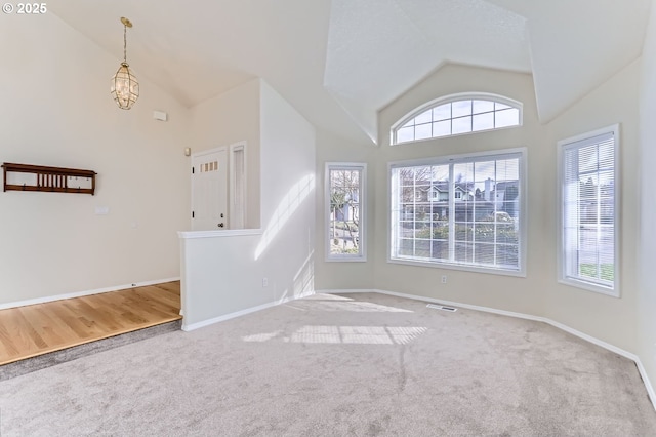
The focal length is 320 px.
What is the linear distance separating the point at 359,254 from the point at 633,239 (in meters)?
3.32

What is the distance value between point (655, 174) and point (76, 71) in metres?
6.48

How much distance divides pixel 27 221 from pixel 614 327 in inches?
267

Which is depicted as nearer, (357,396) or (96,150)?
(357,396)

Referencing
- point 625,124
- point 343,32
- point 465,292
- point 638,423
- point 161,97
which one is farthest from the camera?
point 161,97

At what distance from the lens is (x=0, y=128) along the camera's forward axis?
3900mm

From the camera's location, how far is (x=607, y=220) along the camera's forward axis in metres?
3.16

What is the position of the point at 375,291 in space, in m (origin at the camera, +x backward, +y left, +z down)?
(-5.23, -0.78, 1.20)

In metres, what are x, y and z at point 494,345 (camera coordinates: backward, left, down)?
(-3.15, -1.65, 1.25)

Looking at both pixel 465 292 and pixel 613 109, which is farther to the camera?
pixel 465 292

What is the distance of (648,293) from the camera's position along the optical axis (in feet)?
8.05

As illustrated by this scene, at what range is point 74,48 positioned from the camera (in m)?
4.43

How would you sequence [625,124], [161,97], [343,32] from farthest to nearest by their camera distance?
[161,97]
[343,32]
[625,124]

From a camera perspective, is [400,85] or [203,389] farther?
[400,85]

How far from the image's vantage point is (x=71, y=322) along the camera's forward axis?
3412 mm

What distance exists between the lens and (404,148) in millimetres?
4969

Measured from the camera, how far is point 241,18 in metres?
3.57

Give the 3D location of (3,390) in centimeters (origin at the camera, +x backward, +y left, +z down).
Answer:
(-234, 238, 126)

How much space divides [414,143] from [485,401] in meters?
3.61

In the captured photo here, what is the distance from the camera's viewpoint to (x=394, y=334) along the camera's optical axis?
3408 mm

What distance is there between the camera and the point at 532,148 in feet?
12.9

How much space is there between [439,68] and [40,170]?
5.57m

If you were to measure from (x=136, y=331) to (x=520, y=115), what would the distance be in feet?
16.7
